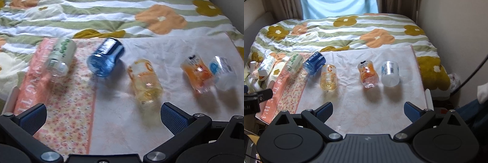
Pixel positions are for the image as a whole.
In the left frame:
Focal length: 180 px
Query: How far does the flowered bed quilt at <83, 9> lie from the point of view of this shot? Answer in centimetres. No need to be exact. Reply in plain English.
Result: That's 101 cm.
Query: Width of the blue cup at <106, 57> please. Answer in centimetres. No need to be exact. Reply in plain English.
Result: I'd say 6 cm.
Query: The white frosted cup at <224, 73> from the pink floral cloth at <68, 111>, distance? Answer in centimetres. No need to be exact. Reply in plain English.
Result: My estimate is 37 cm.
